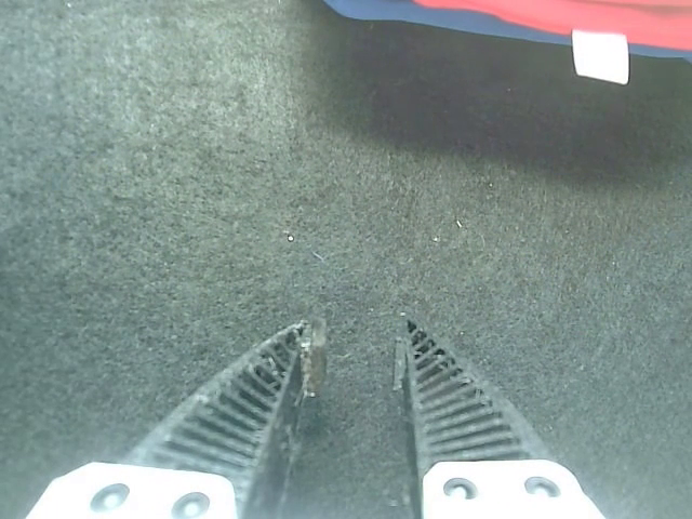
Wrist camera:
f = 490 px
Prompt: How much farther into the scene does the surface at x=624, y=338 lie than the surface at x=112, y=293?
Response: 2.5 centimetres

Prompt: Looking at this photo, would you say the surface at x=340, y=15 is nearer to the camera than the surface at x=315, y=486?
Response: no

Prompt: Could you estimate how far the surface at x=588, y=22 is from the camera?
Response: 14.2 centimetres

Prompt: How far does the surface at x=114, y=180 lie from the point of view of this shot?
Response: 14.0 centimetres

